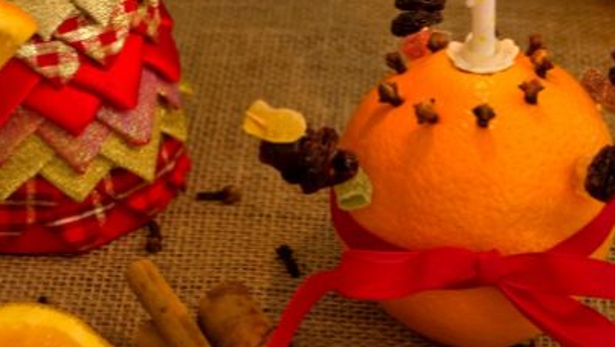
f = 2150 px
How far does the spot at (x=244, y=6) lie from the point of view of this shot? roughly 828 mm
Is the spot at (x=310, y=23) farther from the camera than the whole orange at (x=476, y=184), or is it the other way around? the spot at (x=310, y=23)
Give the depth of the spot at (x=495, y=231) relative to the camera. roughly 593 mm
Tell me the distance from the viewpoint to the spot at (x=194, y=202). roughly 713 mm
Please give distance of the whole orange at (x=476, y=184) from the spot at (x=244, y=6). roughly 257 mm
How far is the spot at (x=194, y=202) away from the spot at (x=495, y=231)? roughly 150 mm
